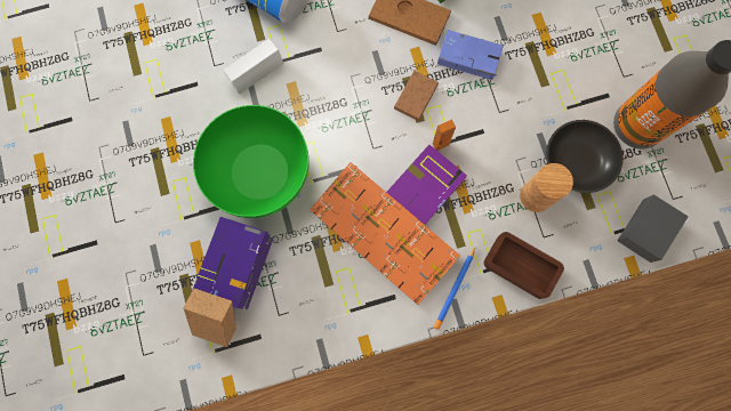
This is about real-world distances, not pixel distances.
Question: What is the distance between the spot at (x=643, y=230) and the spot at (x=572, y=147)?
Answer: 5.2 in

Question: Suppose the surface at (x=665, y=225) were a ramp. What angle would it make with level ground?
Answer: 0 deg

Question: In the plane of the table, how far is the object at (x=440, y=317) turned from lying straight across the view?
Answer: 63 deg

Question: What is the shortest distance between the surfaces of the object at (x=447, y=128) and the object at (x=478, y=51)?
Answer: 3.7 in

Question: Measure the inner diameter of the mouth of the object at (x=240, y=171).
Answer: 5.3 in

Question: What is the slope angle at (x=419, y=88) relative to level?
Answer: 0 deg

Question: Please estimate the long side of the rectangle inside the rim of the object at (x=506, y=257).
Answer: 2.9 in

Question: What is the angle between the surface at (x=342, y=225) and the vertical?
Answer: 80 deg

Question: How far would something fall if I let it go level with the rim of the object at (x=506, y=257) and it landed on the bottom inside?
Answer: 0.5 in

